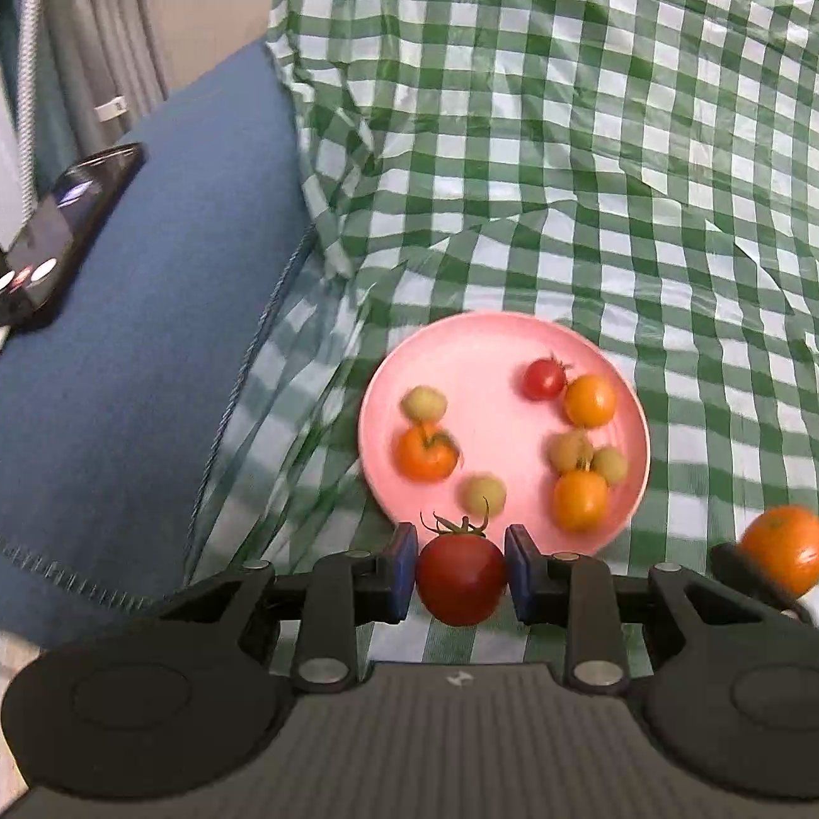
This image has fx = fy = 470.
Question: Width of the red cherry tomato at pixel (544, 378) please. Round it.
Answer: 3 centimetres

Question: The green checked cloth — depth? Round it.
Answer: 43 centimetres

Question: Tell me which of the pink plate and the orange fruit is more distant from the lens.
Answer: The pink plate

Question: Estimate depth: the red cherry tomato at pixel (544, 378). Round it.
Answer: 33 centimetres

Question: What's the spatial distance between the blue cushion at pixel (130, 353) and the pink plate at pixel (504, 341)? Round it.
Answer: 26 centimetres

